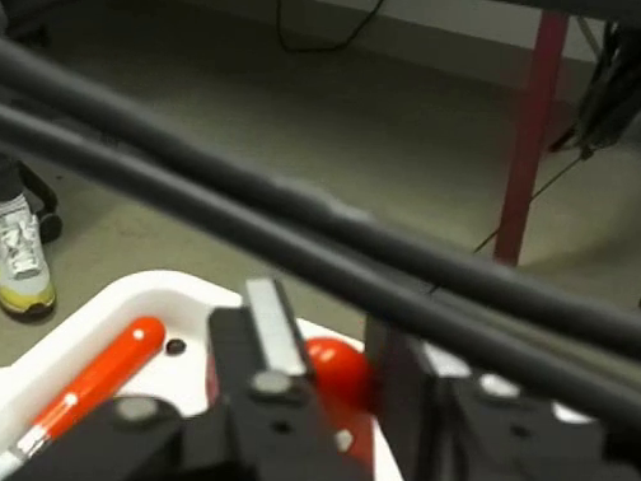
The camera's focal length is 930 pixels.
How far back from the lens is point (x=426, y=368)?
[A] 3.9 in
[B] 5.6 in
B
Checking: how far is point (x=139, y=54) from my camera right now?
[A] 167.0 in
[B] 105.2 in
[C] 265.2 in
B
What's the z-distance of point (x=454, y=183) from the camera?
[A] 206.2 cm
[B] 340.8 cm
A
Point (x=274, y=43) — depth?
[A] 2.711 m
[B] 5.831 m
A
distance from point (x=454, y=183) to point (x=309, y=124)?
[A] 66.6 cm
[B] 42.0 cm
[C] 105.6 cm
B
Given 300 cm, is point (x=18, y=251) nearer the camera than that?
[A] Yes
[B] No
A
